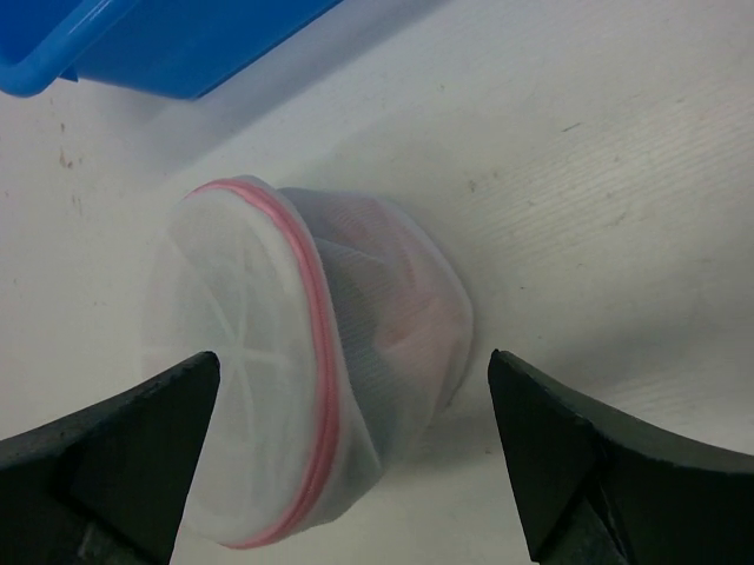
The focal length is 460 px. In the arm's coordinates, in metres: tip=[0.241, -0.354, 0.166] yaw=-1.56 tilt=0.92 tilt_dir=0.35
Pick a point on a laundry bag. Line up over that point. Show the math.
Laundry bag: at (295, 365)
Where the gripper would land: (453, 330)
Gap right in the image ~ -0.029 m
Gap up in the image ~ -0.005 m
Image right, in the arm's axes = (cos(yaw), sin(yaw)) = (cos(-1.56), sin(-1.56)) = (0.011, -1.000)
Image up, in the arm's axes = (-sin(yaw), cos(yaw)) = (1.000, 0.011)
Move = gap right * image right + gap up * image up = -0.029 * (0.011, -1.000) + (-0.005) * (1.000, 0.011) = (-0.005, 0.029) m
Goal = tip + move = (0.241, -0.354) + (-0.005, 0.029) = (0.236, -0.325) m
Length of the move = sqrt((-0.005)**2 + 0.029**2) = 0.029 m
Lined up before the move (within 0.02 m)? 0.029 >= 0.02, so no
